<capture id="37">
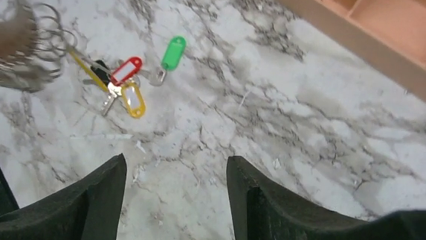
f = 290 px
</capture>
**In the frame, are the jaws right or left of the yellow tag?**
Right.

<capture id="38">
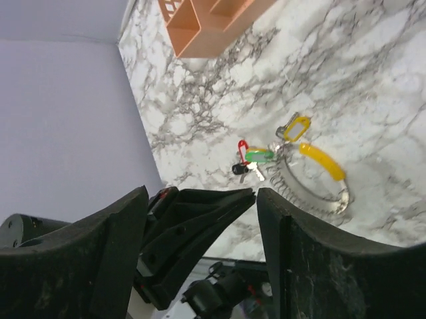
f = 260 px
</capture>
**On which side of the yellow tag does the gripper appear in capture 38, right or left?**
Left.

